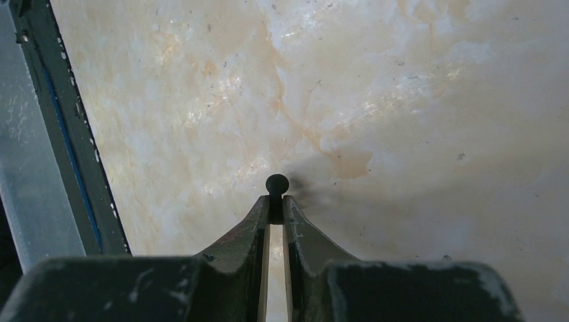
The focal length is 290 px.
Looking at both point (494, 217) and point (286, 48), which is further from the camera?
point (286, 48)

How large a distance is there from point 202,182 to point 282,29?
121 mm

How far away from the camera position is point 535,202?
0.101 meters

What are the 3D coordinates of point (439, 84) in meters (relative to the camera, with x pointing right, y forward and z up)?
(0.060, 0.113, 0.031)

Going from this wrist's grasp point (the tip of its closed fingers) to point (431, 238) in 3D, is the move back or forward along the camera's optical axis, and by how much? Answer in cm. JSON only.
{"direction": "back", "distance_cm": 2.5}

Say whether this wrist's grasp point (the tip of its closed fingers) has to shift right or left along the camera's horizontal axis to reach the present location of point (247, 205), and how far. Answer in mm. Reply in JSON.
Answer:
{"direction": "left", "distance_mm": 20}

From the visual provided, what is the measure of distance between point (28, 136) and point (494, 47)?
0.597 metres

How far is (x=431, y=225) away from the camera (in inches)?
4.84

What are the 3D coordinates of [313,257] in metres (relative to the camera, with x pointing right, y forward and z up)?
(0.007, 0.074, -0.024)

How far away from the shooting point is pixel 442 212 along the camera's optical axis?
0.392ft

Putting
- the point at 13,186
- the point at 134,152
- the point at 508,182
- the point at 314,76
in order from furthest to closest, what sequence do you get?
the point at 13,186 → the point at 134,152 → the point at 314,76 → the point at 508,182

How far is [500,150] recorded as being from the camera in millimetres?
104

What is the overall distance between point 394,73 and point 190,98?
0.142 m

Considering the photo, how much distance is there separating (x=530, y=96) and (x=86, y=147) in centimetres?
39.5

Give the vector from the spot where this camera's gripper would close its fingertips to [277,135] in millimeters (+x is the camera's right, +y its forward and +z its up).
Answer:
(0, 16, 36)

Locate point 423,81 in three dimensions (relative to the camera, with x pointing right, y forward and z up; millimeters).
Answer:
(56, 116, 33)

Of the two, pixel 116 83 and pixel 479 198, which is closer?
pixel 479 198

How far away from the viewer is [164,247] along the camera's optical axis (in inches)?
10.42

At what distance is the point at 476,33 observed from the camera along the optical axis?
0.338 ft

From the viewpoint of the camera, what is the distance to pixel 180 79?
211mm

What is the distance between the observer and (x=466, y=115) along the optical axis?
0.357 ft

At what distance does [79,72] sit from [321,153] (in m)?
0.311

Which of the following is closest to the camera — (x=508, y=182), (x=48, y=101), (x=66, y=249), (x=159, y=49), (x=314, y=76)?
(x=508, y=182)

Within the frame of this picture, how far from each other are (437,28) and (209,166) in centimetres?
15.7

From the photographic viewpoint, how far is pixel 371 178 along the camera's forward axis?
136 millimetres

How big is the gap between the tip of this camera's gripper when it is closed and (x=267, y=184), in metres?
0.012

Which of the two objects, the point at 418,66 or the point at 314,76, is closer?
the point at 418,66
